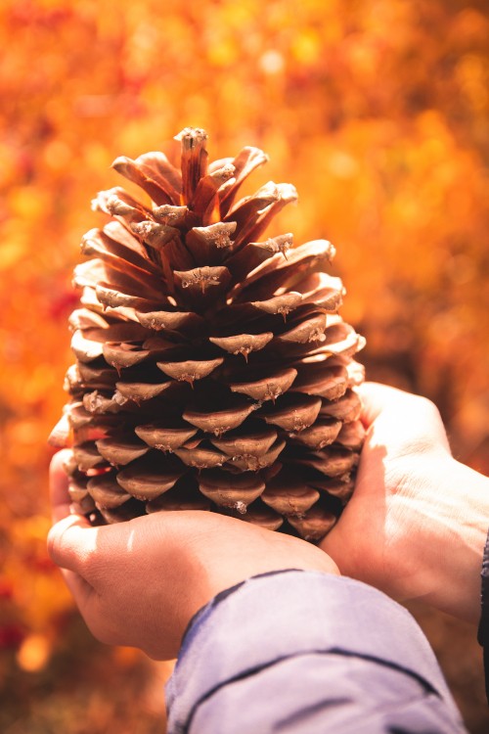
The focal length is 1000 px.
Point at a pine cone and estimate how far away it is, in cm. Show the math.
Position in the image: (209, 354)
Edges: (177, 137), (244, 519)
Size in the image = sqrt((244 - 177)^2 + (519 - 137)^2) = 388 px
Real size ≈ 19.0 cm
Depth = focal length * real size / size in the image = 1000 * 19.0 / 388 = 49.0 cm
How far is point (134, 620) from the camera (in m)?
0.480
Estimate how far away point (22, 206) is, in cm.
72.9
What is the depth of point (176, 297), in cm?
49.6
